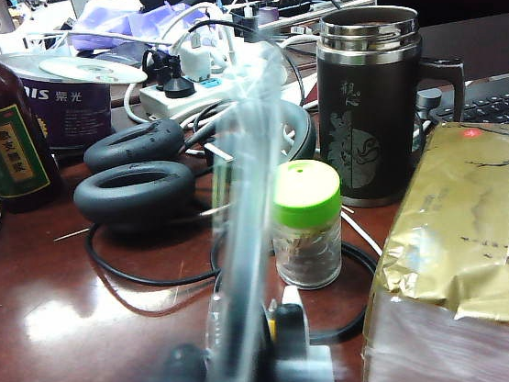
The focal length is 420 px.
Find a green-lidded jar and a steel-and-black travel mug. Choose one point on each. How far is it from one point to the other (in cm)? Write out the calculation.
Green-lidded jar: at (308, 225), depth ≈ 25.4 cm
Steel-and-black travel mug: at (370, 105), depth ≈ 31.7 cm
Offset across the image ≈ 9.9 cm
Depth offset = 31.7 − 25.4 = 6.3 cm
Total distance = √(offset across the image² + depth offset²) = √(9.9² + 6.3²) = 11.7 cm
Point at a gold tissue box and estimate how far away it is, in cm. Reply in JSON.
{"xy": [466, 225], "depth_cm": 19.5}
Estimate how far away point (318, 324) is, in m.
0.273
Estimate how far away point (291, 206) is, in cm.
24.9
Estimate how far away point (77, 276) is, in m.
0.334
